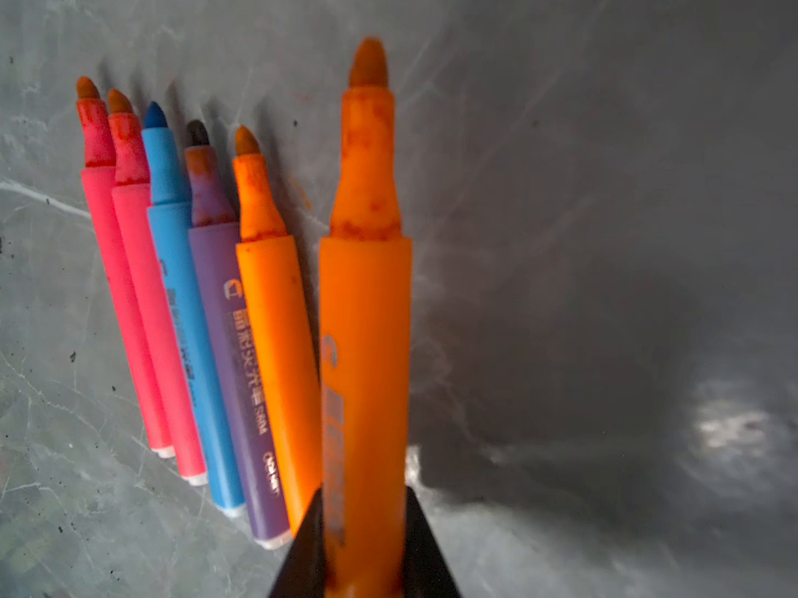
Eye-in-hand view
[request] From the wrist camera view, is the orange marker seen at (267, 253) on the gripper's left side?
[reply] yes
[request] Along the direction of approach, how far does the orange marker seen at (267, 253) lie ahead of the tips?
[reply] Around 0.9 in to go.
